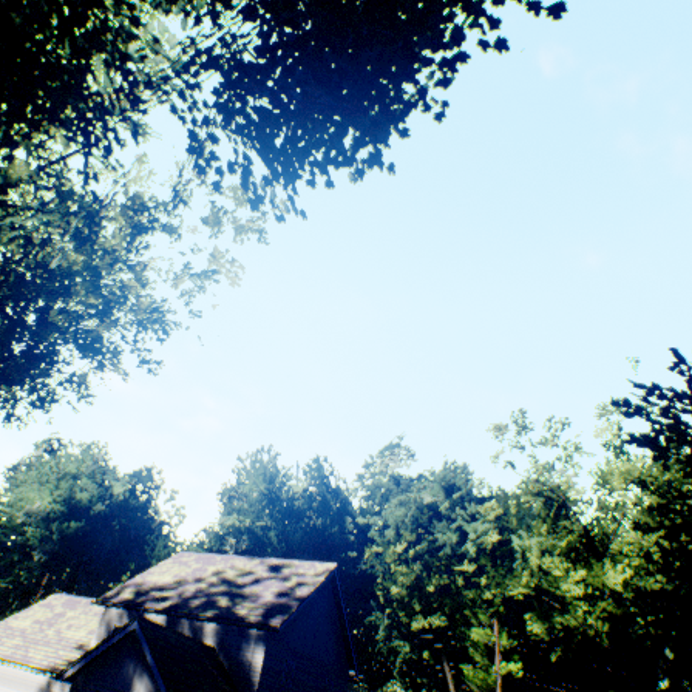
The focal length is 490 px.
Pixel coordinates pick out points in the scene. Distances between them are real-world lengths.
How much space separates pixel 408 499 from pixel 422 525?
3707 millimetres

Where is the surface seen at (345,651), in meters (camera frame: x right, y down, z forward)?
(-0.21, 17.75, 28.86)

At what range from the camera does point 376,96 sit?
9684 millimetres

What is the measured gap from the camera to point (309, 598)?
24.6 m

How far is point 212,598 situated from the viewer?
2464cm

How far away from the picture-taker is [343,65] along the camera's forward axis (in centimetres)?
966

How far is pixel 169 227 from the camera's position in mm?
20943

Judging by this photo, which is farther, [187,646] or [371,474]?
[371,474]

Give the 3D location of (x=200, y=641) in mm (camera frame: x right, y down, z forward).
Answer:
(-6506, 13022, 21086)

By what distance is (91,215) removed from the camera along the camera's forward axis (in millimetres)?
12714

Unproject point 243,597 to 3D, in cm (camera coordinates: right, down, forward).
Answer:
(-532, 1274, 2458)

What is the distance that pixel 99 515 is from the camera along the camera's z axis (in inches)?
2834

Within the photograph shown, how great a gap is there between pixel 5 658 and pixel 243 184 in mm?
31520

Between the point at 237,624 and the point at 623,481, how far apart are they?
19444mm

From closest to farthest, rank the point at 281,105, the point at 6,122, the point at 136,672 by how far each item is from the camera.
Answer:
the point at 281,105 < the point at 6,122 < the point at 136,672

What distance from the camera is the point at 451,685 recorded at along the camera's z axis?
176 feet

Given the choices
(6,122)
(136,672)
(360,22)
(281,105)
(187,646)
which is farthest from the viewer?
(187,646)

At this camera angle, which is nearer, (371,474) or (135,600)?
(135,600)

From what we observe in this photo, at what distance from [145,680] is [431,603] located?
43287mm

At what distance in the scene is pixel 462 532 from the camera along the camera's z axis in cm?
6603

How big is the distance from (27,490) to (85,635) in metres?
53.1

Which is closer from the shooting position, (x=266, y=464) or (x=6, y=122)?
(x=6, y=122)

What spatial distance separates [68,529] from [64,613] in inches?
1747
